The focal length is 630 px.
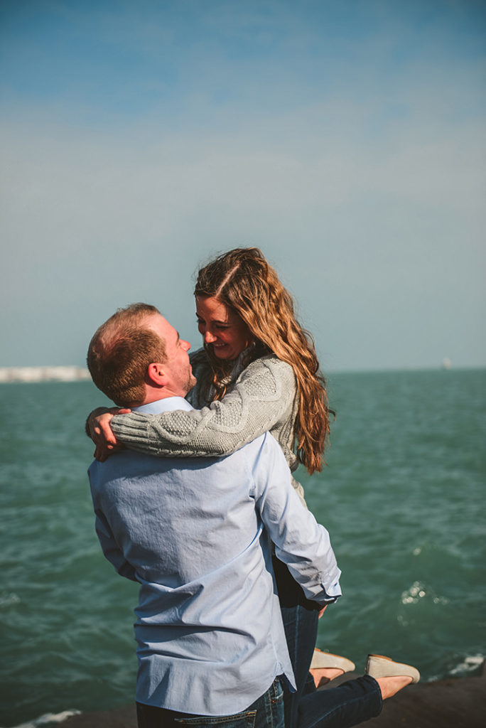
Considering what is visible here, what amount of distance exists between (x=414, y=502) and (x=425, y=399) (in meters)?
38.8

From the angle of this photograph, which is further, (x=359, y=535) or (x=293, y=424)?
(x=359, y=535)

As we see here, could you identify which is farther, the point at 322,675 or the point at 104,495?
the point at 322,675

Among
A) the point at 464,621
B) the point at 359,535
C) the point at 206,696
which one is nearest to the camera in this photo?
the point at 206,696

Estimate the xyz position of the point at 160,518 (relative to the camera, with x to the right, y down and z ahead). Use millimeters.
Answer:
(-240, 447, 1815)

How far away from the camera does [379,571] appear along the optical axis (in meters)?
10.1

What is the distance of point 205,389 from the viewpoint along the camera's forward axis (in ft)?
9.53

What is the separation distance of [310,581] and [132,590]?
8.27 meters

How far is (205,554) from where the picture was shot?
181cm

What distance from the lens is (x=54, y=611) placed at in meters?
8.67

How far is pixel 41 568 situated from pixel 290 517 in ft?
32.1

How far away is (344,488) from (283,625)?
15352 millimetres

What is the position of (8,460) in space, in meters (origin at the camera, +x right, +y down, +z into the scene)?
(-8.77, 3.60, 23.42)

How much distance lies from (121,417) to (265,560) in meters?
0.69

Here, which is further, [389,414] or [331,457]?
[389,414]

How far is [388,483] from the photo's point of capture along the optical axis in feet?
58.2

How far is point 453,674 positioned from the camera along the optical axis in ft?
20.4

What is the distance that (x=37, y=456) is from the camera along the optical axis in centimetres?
2472

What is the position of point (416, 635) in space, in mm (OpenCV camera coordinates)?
(2069, 3236, 7469)

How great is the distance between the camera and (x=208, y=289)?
260 cm

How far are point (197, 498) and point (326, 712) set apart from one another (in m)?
1.30

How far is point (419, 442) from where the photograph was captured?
2589 centimetres

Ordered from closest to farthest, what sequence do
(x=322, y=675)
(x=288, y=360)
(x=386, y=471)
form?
(x=288, y=360) < (x=322, y=675) < (x=386, y=471)
